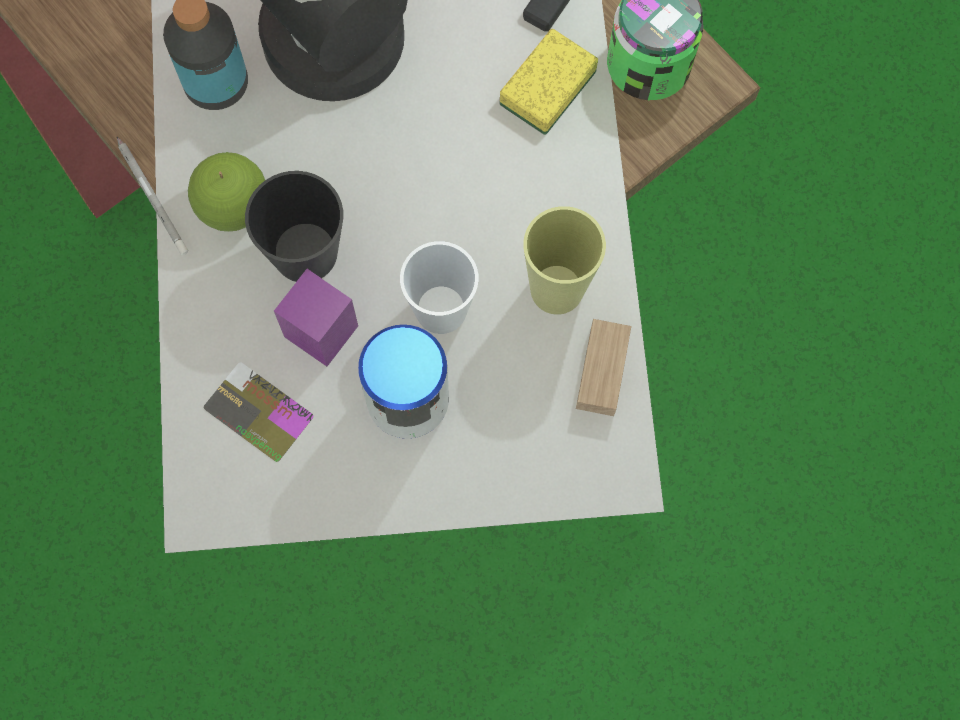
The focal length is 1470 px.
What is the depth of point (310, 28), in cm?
128.5
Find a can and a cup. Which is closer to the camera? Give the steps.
Can: pixel (404, 380), depth ≈ 121.0 cm
Cup: pixel (439, 285), depth ≈ 134.3 cm
Comparison: 121.0 < 134.3
Closer: can
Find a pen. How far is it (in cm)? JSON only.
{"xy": [152, 197], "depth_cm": 136.5}
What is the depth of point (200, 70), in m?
1.322
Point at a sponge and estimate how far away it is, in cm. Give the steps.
Pixel: (548, 81)
Edges: (519, 117), (577, 45)
Size in pixels = √((577 − 519)² + (117 − 45)²) = 92 px
Actual size ≈ 9.0 cm
Depth = focal length × actual size ÷ size in pixels = 1470 × 9.0 ÷ 92 = 143.8 cm
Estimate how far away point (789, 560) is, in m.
2.224
